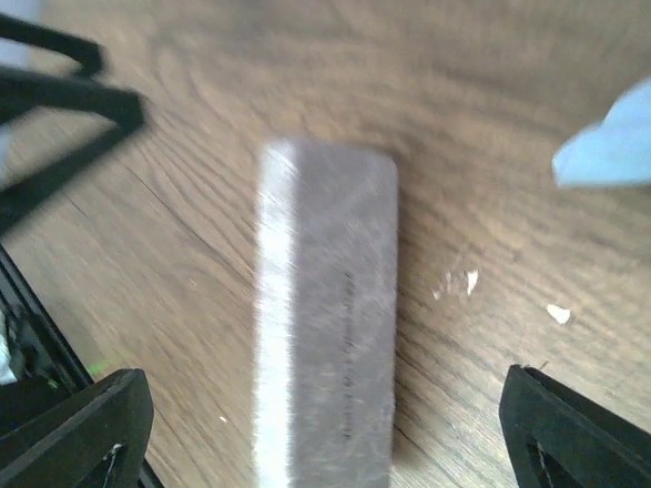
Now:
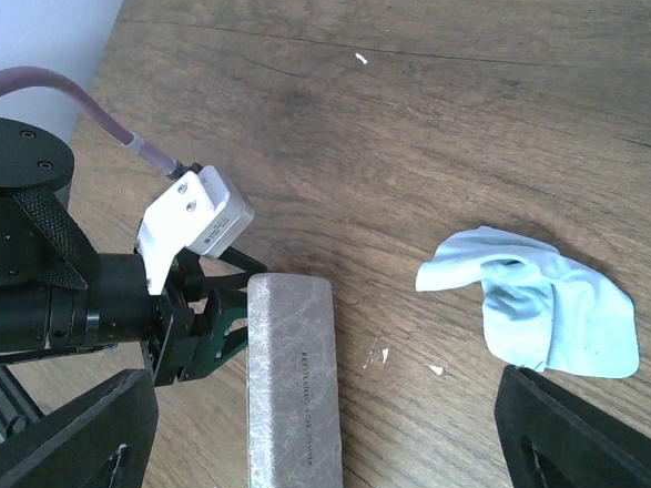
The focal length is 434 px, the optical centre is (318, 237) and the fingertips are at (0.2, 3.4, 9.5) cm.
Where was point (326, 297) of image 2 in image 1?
[388, 187]
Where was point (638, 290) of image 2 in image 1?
out of view
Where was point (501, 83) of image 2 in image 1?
out of view
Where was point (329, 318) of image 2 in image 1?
[392, 221]
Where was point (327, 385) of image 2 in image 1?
[380, 322]
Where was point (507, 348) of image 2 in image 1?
out of view
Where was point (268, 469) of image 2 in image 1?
[285, 454]
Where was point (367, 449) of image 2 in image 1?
[428, 410]
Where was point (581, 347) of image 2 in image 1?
out of view
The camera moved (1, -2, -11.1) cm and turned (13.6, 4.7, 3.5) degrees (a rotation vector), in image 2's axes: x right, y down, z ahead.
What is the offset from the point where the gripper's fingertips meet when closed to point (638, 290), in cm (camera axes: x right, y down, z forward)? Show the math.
Same point in image 1: out of view, so can't triangulate
Estimated depth ≈ 23.4 cm
Right of the camera ≈ 17.5 cm
Down from the camera ≈ 2.9 cm
From the fingertips = (right, down, depth) - fingertips = (17.5, 2.9, 23.4) - (0.2, 3.4, 9.5) = (17.3, -0.5, 13.9) cm
Between the fingers? no
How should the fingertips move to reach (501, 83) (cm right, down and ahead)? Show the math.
Same point in image 1: out of view, so can't triangulate
Estimated depth ≈ 29.1 cm
Right of the camera = (x - centre x) × depth / focal length = (501 - 318) × 29.1 / 434 = 12.3 cm
Down from the camera = (y - centre y) × depth / focal length = (83 - 237) × 29.1 / 434 = -10.3 cm
From the fingertips = (right, down, depth) - fingertips = (12.3, -10.3, 29.1) - (0.2, 3.4, 9.5) = (12.1, -13.7, 19.6) cm
Between the fingers? no
